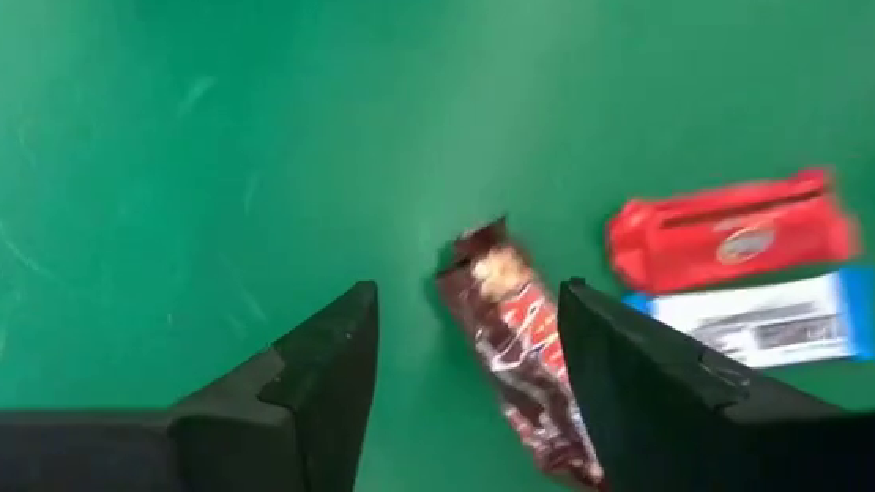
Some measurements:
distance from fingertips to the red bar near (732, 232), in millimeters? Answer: 121 millimeters
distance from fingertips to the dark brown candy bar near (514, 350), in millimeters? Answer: 53 millimeters
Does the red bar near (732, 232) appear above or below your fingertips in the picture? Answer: above
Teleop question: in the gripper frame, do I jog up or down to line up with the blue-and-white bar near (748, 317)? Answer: down
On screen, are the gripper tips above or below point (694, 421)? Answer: above
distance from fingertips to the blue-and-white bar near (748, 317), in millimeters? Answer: 122 millimeters
